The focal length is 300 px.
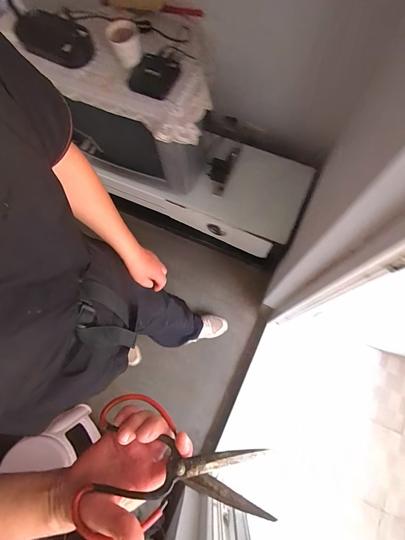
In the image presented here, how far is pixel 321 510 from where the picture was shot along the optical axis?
1248 mm

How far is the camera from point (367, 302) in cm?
123.4

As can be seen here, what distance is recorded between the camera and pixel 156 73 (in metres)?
0.742

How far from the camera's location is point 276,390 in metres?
1.331

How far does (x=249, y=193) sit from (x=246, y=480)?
115.0 centimetres

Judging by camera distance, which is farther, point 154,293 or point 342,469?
point 342,469

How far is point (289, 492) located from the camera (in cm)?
123.9

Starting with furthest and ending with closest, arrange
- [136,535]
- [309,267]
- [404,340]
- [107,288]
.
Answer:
[404,340] → [309,267] → [107,288] → [136,535]

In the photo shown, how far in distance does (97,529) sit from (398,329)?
1.256 meters

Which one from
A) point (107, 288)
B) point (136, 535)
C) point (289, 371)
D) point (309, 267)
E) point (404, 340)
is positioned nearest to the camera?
point (136, 535)

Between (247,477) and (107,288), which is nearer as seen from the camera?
(107,288)

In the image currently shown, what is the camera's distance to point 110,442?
1.186 ft

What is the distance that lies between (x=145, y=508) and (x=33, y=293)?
998 millimetres

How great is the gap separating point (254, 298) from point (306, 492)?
832 mm

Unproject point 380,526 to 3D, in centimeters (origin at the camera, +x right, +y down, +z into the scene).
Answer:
(69.4, 100.2, 118.1)

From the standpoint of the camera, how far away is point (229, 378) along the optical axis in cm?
134.0

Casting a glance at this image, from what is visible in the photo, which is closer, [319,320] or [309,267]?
[309,267]

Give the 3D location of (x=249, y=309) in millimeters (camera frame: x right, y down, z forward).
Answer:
(220, 182, 1396)

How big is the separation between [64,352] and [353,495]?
55.33 inches

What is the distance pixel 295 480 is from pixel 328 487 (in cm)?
13.3

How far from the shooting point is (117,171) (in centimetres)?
114.4

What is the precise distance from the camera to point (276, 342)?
1.355m

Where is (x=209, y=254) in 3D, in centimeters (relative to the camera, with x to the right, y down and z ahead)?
(3.2, -7.7, 144.8)
